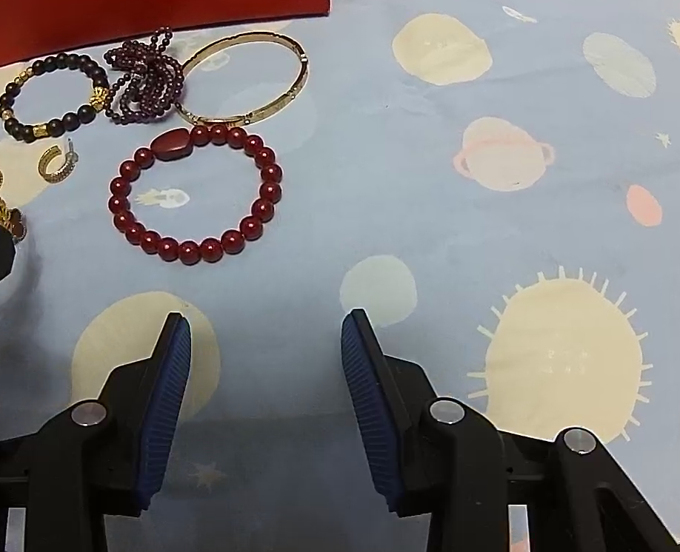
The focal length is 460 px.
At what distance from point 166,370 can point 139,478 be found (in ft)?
0.105

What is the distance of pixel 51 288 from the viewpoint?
0.476 ft

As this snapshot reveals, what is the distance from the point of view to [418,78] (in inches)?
7.14

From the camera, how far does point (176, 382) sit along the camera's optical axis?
106 mm

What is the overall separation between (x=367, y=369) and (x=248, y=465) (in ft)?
0.171

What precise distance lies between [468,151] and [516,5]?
0.371 ft

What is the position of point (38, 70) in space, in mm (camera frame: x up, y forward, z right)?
(106, 186, -157)

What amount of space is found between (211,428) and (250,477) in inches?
0.76

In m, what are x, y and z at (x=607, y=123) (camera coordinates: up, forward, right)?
(0.062, 0.173, 0.123)

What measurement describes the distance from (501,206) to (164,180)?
126mm

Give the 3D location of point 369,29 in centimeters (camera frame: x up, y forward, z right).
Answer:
(11.5, 19.4, 1.7)

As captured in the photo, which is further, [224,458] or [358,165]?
[358,165]

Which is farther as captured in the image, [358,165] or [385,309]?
[358,165]

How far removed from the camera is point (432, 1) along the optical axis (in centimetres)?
20.3

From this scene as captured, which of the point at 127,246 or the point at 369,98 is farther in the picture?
the point at 369,98

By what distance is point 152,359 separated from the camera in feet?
0.321

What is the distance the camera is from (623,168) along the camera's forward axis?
0.164 meters

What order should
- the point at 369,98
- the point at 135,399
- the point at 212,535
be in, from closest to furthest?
the point at 135,399 → the point at 212,535 → the point at 369,98

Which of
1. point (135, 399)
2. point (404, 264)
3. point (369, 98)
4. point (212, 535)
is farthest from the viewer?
point (369, 98)

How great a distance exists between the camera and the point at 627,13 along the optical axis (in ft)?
0.683

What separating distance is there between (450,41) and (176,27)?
0.135 m

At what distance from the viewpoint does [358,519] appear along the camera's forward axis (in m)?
0.121

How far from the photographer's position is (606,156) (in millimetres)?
167
